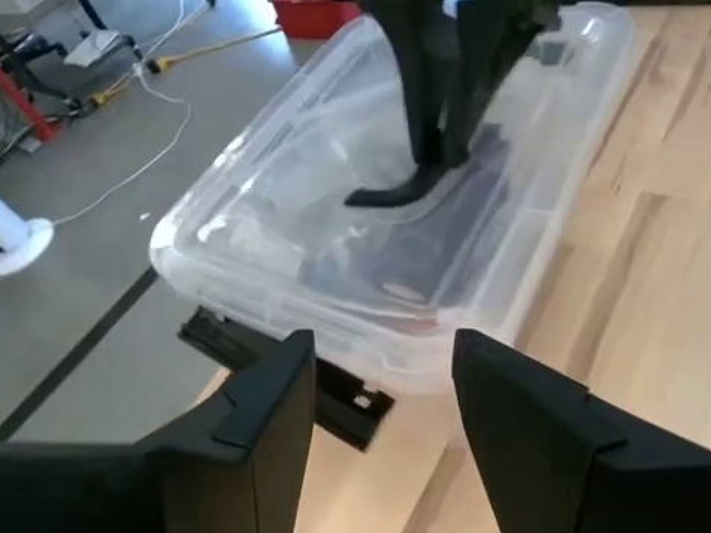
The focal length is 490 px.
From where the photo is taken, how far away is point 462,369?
0.321 feet

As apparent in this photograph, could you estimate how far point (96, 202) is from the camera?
83.53 inches

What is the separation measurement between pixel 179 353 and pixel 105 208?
99.5 centimetres

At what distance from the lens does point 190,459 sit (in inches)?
1.60

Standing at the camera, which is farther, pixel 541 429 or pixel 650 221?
pixel 650 221

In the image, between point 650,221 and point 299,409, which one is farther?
point 650,221

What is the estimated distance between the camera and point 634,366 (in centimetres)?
31.7

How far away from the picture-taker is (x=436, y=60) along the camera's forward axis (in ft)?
0.756

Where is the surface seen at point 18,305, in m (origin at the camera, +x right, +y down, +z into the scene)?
(-1.306, 0.151, 1.783)

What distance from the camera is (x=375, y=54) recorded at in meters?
0.336

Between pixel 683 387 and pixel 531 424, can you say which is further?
pixel 683 387

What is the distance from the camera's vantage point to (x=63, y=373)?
1517 millimetres

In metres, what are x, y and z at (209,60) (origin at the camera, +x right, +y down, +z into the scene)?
(-0.847, -1.195, 2.756)

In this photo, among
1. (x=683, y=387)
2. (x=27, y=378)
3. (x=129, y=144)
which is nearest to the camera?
(x=683, y=387)

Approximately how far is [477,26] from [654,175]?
276mm

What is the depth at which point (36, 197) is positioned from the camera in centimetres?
229.7

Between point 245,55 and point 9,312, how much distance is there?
176.9 centimetres

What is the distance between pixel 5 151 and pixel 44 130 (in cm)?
27.6

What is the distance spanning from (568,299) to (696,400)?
0.317 ft

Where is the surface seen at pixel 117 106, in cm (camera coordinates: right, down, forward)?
(-139.1, -93.3, 273.4)

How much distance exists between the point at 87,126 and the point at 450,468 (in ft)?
9.821

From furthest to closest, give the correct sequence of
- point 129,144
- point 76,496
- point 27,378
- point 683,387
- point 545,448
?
point 129,144 > point 27,378 > point 683,387 > point 545,448 > point 76,496

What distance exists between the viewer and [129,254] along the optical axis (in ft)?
5.958
